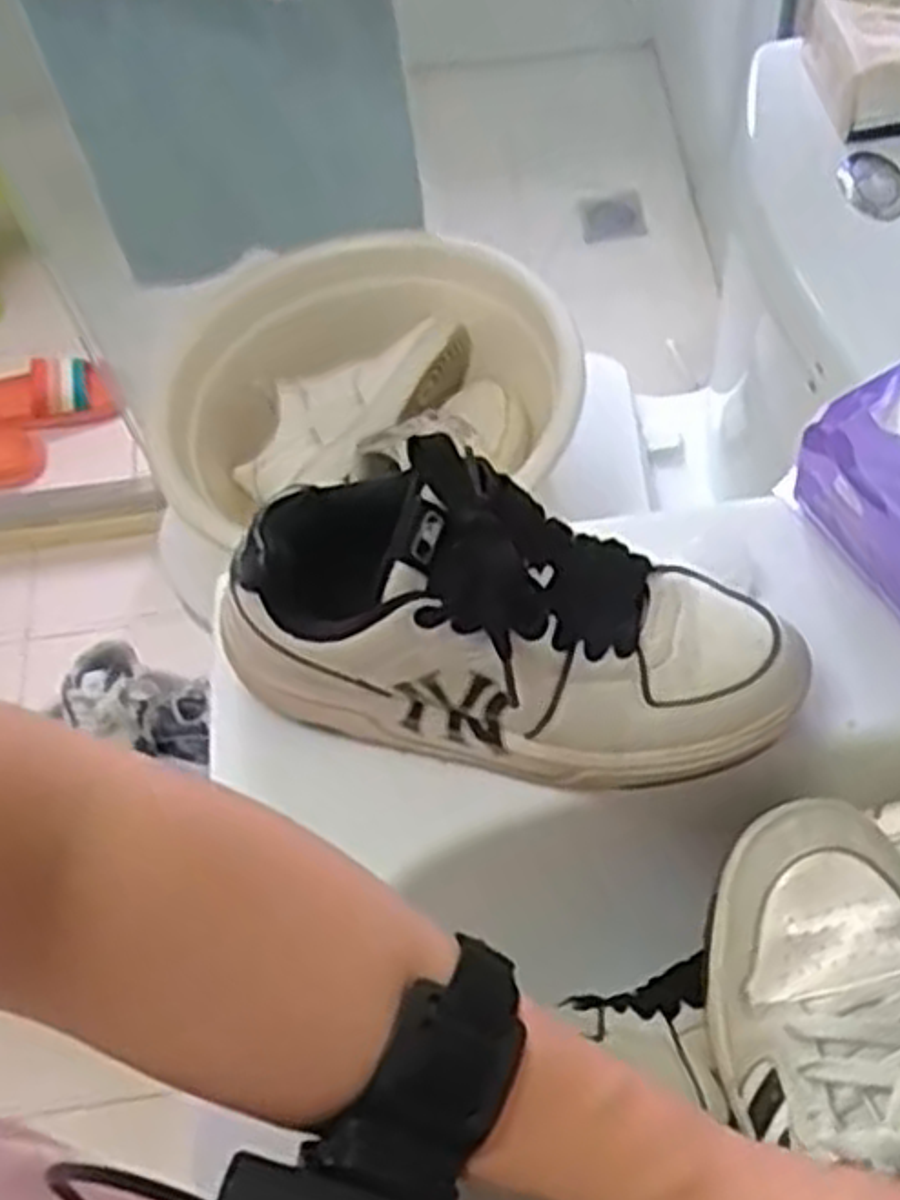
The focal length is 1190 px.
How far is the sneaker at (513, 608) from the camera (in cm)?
47.8
